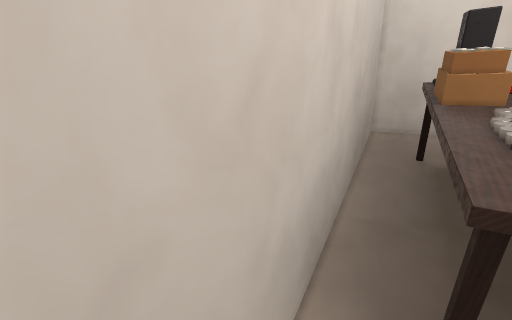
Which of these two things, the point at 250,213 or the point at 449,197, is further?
the point at 449,197

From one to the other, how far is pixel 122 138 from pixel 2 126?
4.09 inches

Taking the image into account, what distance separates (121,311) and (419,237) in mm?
1678

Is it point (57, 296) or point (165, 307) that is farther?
point (165, 307)

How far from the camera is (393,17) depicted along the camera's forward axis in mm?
2833

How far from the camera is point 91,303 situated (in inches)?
11.31

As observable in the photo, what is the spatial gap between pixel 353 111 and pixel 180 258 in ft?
5.70

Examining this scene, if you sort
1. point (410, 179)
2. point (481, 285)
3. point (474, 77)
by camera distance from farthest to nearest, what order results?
point (410, 179)
point (474, 77)
point (481, 285)

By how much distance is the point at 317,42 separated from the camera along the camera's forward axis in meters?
0.89

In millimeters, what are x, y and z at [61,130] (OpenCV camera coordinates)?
(-189, -29, 239)

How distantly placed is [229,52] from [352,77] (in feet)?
4.54

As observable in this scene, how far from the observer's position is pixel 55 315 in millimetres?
256

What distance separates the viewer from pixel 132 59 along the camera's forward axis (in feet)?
0.96

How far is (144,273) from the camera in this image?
0.35m

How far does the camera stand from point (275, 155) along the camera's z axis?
0.69m

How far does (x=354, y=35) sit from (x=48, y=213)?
66.23 inches

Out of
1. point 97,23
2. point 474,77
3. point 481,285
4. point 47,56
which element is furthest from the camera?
point 474,77

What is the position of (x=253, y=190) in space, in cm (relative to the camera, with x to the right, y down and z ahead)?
(-0.6, 7.5, 60.4)

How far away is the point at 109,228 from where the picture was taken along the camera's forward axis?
0.29 metres

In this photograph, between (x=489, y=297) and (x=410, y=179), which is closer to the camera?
(x=489, y=297)

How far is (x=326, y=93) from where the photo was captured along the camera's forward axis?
1.09 m

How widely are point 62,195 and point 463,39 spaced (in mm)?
2473

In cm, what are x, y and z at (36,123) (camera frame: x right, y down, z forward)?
(-19.8, -3.3, 22.2)
